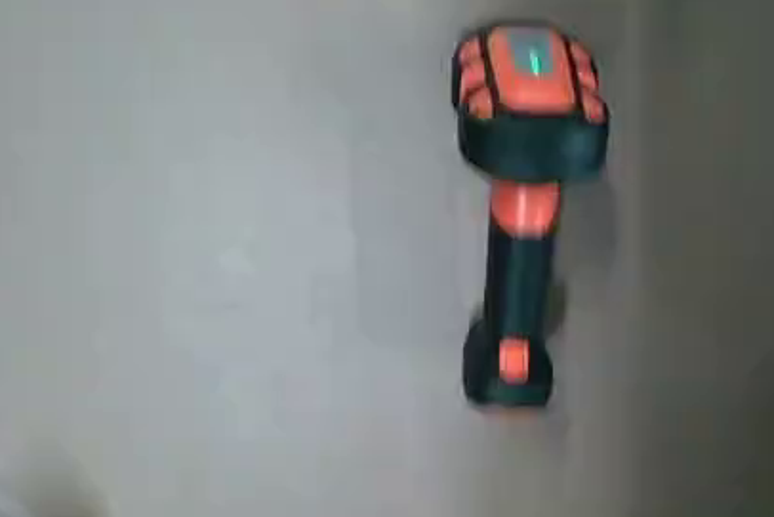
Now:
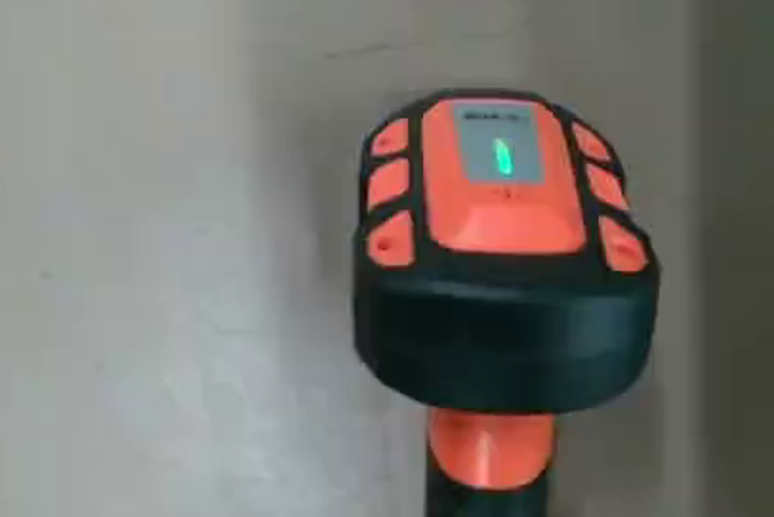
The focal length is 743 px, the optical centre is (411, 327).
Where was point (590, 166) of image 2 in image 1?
[578, 67]
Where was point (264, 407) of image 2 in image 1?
[386, 211]
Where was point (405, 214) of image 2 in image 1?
[486, 89]
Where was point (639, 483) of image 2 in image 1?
[605, 257]
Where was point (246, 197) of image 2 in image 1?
[380, 84]
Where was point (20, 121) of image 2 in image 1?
[249, 39]
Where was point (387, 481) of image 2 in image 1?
[457, 257]
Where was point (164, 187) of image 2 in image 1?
[333, 79]
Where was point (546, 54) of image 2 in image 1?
[555, 0]
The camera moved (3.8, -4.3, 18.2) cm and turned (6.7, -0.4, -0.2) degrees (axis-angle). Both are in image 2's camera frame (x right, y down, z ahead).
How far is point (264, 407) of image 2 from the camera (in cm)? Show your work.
Same point in image 1: (386, 211)
Lens distortion: small
Corrected for the turn = (386, 211) rotated by (-6.7, 0.4, 0.2) degrees = (392, 299)
Parallax in x = 392 - 264 = 128 px
Pixels from centre = 392 - 411 = -19 px
Depth = (focal length * move right - pixels from centre * move ahead) / parallax = (743 * 3.8 - (-19) * 18.2) / 128 = (2823.4 - (-345.8)) / 128 = 3169.2 / 128 = 24.8 cm
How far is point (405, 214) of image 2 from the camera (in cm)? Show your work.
Same point in image 1: (486, 89)
Lens distortion: small
Corrected for the turn = (486, 89) rotated by (-6.7, 0.4, 0.2) degrees = (490, 182)
Parallax in x = 490 - 405 = 85 px
Pixels from centre = 490 - 411 = 79 px
Depth = (focal length * move right - pixels from centre * move ahead) / parallax = (743 * 3.8 - 79 * 18.2) / 85 = (2823.4 - 1437.8) / 85 = 1385.6 / 85 = 16.3 cm
